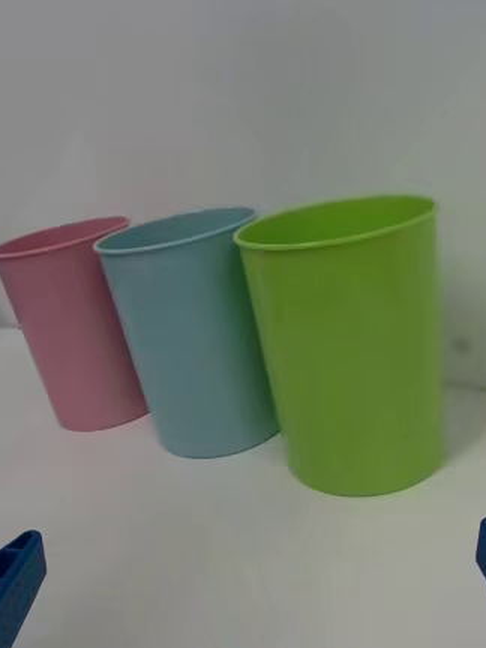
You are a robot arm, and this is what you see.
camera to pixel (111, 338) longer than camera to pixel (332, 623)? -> yep
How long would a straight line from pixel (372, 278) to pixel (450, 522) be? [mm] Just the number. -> 195
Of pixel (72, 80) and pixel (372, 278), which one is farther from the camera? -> pixel (72, 80)
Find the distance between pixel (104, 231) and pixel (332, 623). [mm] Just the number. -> 516
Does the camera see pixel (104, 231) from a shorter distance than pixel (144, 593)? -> nope
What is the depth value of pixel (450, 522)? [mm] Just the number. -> 429
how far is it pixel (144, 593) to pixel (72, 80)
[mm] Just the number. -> 615
